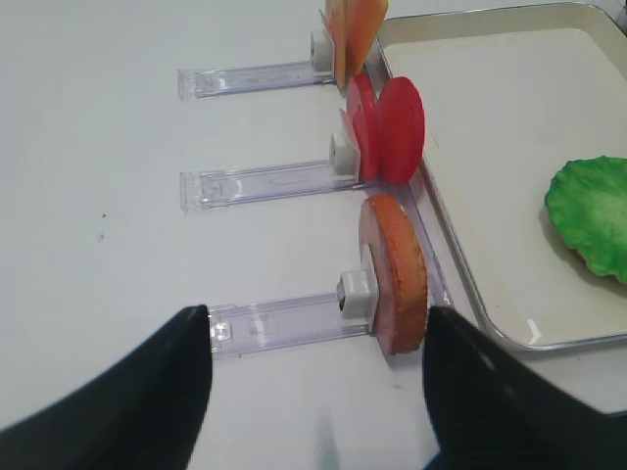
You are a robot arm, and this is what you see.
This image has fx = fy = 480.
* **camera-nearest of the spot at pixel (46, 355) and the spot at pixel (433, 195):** The spot at pixel (46, 355).
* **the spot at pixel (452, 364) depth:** 99 mm.
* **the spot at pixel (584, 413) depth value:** 72 mm.
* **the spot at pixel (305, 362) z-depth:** 315 mm.
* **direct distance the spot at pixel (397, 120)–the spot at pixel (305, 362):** 182 mm.
